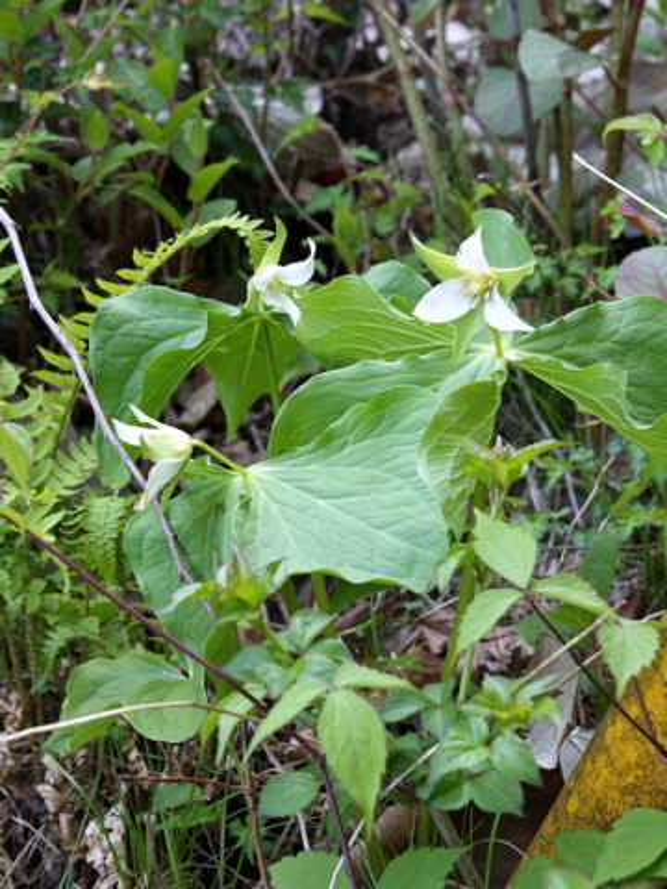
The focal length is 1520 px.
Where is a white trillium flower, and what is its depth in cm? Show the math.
Pixel: (469, 291)
Edge pixels: (440, 284), (532, 328)
Apparent span = sqrt((532 - 440)**2 + (328 - 284)**2) = 102 px
Actual span ~ 5.4 cm
Distance = focal length * actual span / apparent span = 1520 * 5.4 / 102 = 80.5 cm
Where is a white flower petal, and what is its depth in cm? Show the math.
Pixel: (445, 302)
Edge pixels: (415, 315), (467, 291)
Apparent span = sqrt((467 - 415)**2 + (315 - 291)**2) = 57 px
Actual span ~ 3.0 cm
Distance = focal length * actual span / apparent span = 1520 * 3.0 / 57 = 80.0 cm
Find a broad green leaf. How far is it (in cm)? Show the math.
Pixel: (364, 388)
Edge pixels: (275, 423), (493, 356)
Apparent span = sqrt((493 - 275)**2 + (423 - 356)**2) = 228 px
Actual span ~ 13.2 cm
Distance = focal length * actual span / apparent span = 1520 * 13.2 / 228 = 88.0 cm
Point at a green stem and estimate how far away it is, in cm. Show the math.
Pixel: (458, 619)
Edge pixels: (443, 680), (471, 560)
Apparent span = sqrt((471 - 443)**2 + (680 - 560)**2) = 123 px
Actual span ~ 6.9 cm
Distance = focal length * actual span / apparent span = 1520 * 6.9 / 123 = 85.3 cm
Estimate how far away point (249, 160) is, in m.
1.57
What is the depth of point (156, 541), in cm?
85.5
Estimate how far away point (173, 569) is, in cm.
84.8
